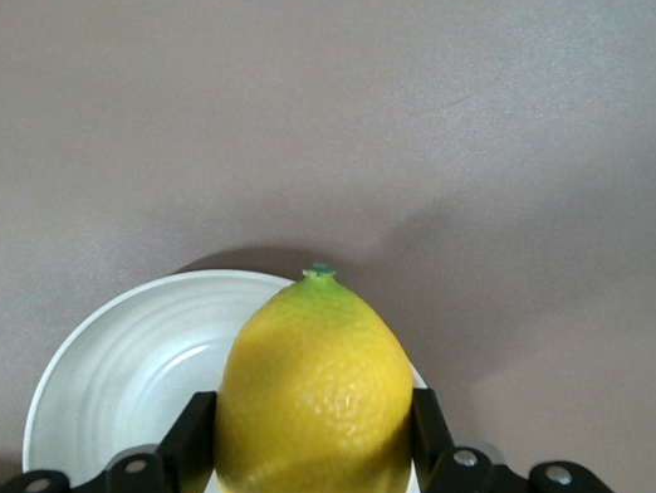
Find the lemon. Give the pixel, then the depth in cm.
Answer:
[316, 400], 12.3 cm

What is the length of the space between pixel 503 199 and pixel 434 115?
1.91 inches

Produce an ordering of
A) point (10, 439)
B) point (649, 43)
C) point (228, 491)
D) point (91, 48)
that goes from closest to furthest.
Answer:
point (228, 491) → point (649, 43) → point (91, 48) → point (10, 439)

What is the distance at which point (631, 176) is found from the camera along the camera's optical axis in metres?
0.21

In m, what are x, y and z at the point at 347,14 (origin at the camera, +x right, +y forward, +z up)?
(0.009, 0.208, 0.101)

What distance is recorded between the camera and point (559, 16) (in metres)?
0.20

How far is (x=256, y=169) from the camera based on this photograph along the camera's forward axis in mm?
223

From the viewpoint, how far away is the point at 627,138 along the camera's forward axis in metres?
0.20

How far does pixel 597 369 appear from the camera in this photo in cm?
22.1

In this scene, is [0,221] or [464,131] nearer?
[464,131]

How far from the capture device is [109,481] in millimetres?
110

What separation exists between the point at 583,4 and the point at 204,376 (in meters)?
0.24

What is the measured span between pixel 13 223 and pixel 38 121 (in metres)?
0.05

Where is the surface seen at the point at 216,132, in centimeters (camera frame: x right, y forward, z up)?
(-5.1, 22.2, 5.2)

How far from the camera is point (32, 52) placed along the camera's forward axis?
0.738 ft

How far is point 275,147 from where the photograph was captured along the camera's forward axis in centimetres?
22.0

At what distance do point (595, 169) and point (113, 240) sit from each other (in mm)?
223
